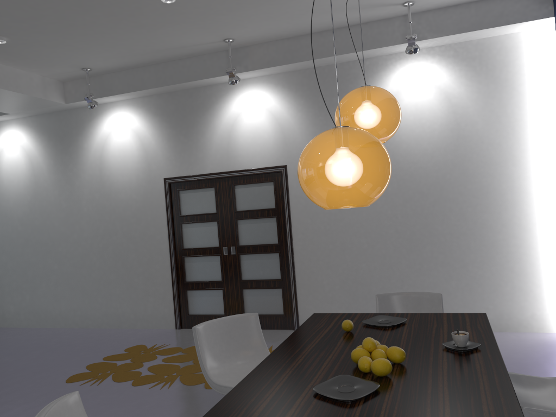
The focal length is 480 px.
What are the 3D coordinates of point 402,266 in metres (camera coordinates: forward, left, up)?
(5.56, -1.43, -0.67)

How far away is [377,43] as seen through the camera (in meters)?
5.29

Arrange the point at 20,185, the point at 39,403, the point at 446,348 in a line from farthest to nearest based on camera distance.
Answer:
the point at 20,185 > the point at 39,403 > the point at 446,348

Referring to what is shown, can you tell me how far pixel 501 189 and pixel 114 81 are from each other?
496cm

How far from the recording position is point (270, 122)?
6029mm

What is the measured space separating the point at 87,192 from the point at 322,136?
5.96 meters

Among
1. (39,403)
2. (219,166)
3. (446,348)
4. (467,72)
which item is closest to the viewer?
(446,348)

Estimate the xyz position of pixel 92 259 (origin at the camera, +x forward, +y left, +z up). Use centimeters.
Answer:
(697, 269, -73)

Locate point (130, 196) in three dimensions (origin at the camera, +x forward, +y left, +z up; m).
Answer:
(6.73, 2.07, 0.16)

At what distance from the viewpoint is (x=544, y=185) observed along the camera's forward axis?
16.6 ft

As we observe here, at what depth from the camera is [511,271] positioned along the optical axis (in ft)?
17.0

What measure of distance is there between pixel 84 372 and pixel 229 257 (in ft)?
7.11

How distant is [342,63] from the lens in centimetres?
572

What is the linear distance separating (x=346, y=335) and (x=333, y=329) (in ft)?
0.51

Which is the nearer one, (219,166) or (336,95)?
(336,95)

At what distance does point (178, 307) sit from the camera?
6522mm

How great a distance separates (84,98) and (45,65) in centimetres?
56

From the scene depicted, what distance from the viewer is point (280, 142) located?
599 centimetres

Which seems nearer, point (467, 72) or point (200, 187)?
point (467, 72)

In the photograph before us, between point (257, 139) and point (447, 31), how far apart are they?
2.50m

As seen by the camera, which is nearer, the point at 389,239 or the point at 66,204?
the point at 389,239

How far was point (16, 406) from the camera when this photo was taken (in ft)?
13.7

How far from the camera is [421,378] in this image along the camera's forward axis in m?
2.03
